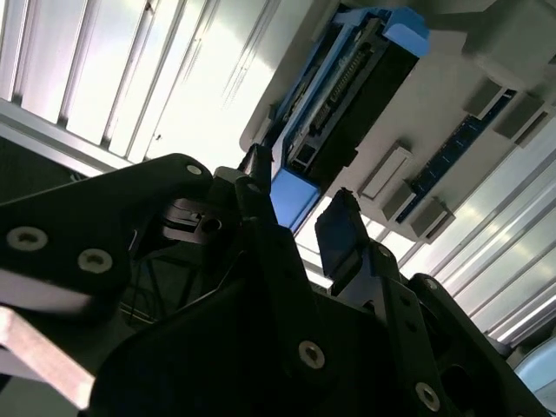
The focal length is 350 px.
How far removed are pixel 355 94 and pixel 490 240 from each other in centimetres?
30.0

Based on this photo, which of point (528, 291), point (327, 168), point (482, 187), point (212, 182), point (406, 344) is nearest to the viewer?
point (406, 344)

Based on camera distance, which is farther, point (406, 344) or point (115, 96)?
point (115, 96)

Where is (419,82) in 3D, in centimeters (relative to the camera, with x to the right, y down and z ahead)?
(11.4, -10.0, 27.3)

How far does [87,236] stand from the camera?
6.8cm

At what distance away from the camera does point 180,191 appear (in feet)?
0.317

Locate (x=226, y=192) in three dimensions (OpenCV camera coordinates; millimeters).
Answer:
(-16, -5, 111)

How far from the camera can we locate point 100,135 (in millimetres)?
312

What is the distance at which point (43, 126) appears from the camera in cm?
30.7

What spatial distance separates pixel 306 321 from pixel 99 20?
297mm

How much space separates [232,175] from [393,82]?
0.073 meters

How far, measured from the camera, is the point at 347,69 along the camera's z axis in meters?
0.137

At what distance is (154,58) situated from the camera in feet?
0.917

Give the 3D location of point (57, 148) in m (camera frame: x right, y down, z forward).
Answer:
(-0.203, -0.054, 0.317)

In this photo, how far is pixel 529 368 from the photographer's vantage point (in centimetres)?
39.1

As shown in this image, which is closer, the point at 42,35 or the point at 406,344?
the point at 406,344

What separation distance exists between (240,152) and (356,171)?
4.21 inches

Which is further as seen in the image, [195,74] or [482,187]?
[482,187]

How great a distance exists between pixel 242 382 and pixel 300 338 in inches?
0.51

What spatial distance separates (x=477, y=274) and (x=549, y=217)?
0.090 metres

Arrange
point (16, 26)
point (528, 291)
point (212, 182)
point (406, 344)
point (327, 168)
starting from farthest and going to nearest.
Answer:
point (528, 291) > point (16, 26) > point (327, 168) > point (212, 182) > point (406, 344)

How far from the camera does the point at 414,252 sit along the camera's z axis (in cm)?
36.6

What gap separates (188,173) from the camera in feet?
0.339
